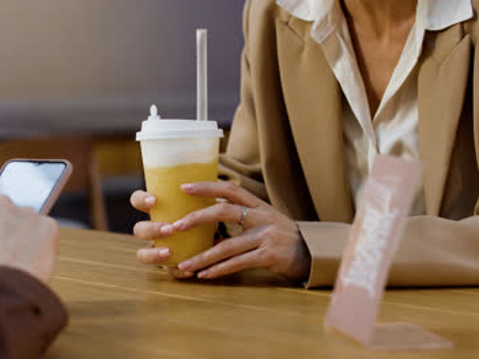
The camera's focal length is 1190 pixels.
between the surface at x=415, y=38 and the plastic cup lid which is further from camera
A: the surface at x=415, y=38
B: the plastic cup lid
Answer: A
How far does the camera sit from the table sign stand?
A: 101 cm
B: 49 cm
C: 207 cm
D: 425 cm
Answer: A
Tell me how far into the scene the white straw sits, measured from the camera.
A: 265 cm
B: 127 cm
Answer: B
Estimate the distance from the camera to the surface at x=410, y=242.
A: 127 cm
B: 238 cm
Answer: A
